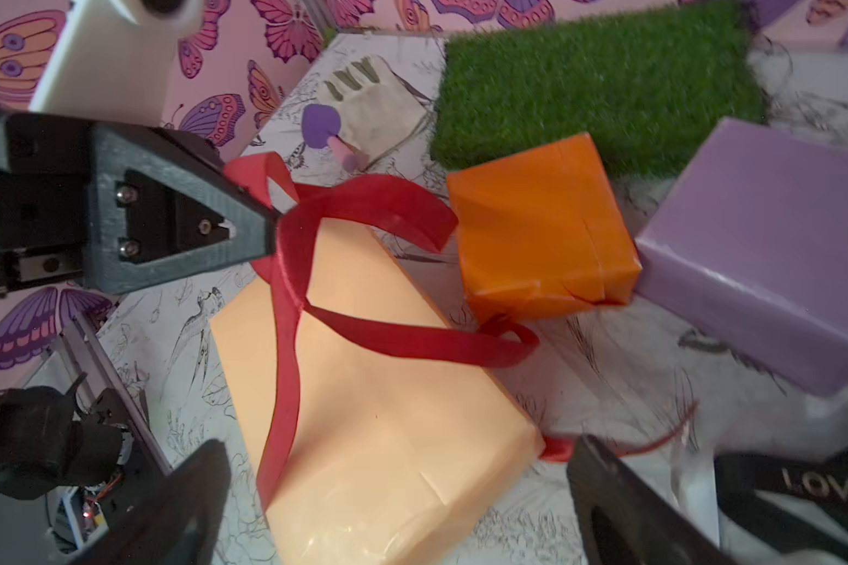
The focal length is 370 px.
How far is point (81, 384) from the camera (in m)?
0.57
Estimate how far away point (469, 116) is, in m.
0.48
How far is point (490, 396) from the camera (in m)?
0.21
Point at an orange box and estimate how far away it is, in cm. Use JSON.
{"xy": [549, 258], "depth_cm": 29.8}
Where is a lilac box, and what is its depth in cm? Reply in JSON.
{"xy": [782, 244], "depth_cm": 24.1}
